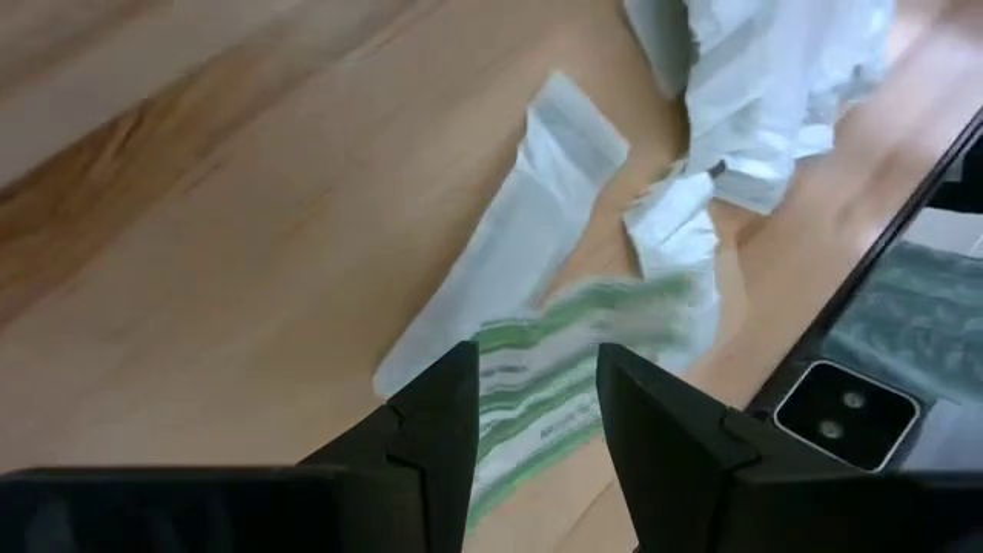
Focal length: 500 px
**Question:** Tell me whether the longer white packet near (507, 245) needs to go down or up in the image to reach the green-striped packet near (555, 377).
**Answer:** down

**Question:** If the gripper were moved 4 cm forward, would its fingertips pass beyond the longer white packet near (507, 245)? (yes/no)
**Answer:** yes

